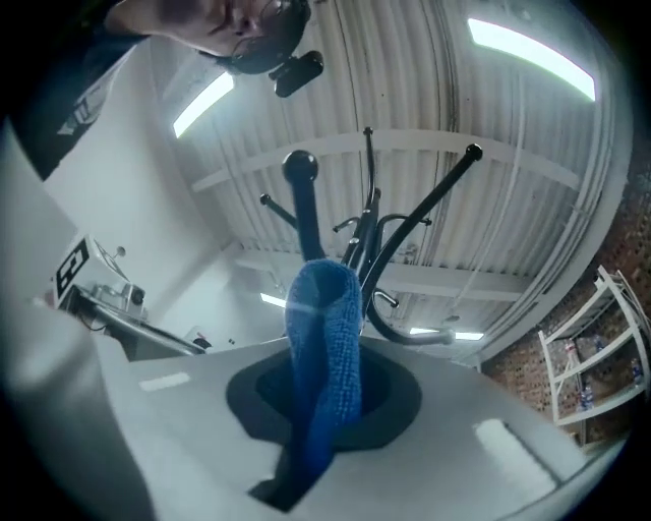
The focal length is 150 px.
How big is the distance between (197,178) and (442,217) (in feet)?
11.537

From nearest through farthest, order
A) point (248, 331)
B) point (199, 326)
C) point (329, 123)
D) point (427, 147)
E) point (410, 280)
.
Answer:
1. point (427, 147)
2. point (329, 123)
3. point (410, 280)
4. point (199, 326)
5. point (248, 331)

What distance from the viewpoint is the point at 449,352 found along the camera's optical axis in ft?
8.405

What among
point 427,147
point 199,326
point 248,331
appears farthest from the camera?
point 248,331

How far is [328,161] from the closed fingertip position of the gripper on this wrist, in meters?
1.687

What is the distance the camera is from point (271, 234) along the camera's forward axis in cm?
241.3

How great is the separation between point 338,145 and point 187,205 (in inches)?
89.80

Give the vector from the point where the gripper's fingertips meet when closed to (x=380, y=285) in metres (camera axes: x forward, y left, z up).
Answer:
(1.800, -0.694, -0.308)

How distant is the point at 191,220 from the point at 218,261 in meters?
0.859

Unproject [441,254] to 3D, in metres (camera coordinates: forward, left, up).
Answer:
(1.643, -1.408, 0.031)

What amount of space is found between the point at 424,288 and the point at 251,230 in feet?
8.836

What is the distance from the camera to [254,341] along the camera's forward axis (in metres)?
3.623

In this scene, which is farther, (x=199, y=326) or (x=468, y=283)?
(x=199, y=326)

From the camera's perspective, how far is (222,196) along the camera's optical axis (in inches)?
83.03

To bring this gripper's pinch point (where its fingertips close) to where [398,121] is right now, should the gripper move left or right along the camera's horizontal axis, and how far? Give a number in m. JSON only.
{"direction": "right", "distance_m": 0.611}

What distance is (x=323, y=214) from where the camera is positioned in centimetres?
187.2

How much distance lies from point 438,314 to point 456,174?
300.7cm

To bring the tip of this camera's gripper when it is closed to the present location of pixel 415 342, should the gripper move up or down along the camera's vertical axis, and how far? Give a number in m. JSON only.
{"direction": "down", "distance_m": 0.034}

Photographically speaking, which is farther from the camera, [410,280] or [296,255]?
[296,255]

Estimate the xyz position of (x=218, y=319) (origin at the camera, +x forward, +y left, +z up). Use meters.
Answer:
(2.591, 2.194, -1.237)

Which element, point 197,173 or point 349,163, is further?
point 197,173

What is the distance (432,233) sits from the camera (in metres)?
1.530

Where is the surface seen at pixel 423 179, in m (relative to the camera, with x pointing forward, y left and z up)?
(1.236, -0.914, 0.741)

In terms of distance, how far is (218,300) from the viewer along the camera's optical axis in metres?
2.545

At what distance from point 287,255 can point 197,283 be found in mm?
1646

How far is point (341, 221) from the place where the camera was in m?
1.859

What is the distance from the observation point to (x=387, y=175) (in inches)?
52.87
